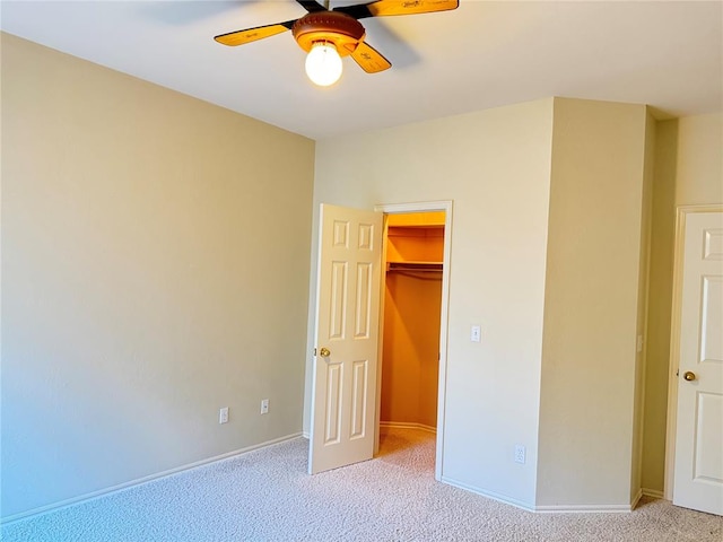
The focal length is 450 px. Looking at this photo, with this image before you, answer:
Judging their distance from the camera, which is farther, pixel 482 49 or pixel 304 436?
pixel 304 436

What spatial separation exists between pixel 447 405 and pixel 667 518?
5.11 feet

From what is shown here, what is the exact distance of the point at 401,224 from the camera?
472 centimetres

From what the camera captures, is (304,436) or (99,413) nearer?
(99,413)

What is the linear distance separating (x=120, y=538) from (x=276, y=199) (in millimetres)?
2652

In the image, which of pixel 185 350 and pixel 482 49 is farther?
pixel 185 350

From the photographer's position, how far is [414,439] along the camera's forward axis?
434cm

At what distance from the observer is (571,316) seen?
10.0 feet

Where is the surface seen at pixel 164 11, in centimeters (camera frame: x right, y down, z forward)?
(-97, -127, 222)

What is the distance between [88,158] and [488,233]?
2703mm

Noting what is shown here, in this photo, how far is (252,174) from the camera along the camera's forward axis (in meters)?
3.79

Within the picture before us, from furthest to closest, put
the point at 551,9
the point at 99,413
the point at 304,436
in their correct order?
the point at 304,436
the point at 99,413
the point at 551,9

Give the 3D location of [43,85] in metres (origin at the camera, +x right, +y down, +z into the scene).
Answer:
(-1.86, -1.09, 2.65)

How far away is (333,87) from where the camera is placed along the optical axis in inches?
119

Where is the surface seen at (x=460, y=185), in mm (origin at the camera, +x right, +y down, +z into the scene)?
(749, -646, 3434)

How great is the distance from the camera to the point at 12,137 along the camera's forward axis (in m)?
2.55

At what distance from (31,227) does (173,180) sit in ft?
3.10

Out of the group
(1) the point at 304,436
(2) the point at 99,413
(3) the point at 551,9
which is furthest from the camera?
(1) the point at 304,436

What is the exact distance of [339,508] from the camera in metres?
2.94

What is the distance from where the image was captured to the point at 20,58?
8.40ft

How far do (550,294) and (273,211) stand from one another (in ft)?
7.70

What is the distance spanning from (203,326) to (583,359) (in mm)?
2744

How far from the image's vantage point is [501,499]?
3.14 m
